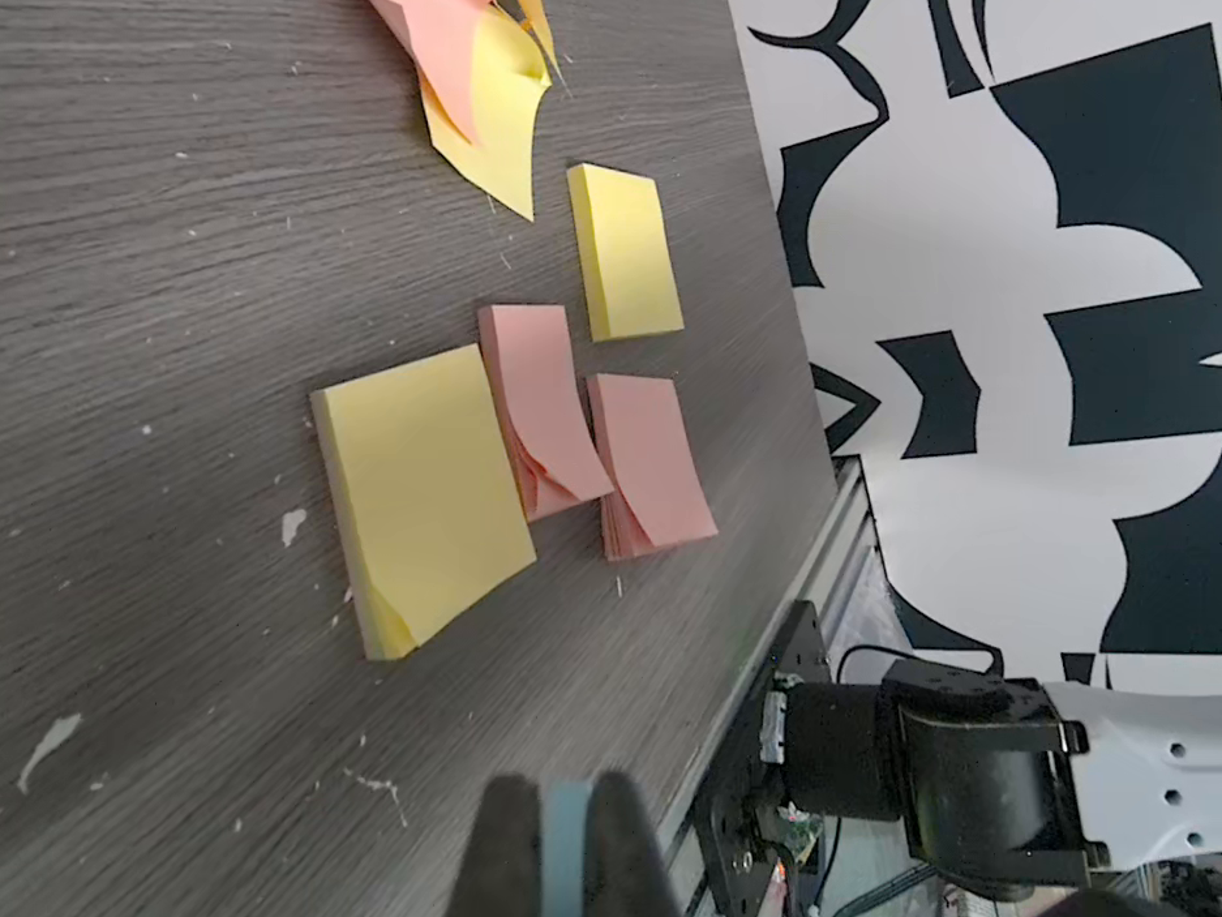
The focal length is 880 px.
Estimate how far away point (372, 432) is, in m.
0.262
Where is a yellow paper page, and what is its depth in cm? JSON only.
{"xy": [412, 444], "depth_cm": 27.5}
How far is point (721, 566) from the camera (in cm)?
48.4
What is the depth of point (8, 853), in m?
0.170
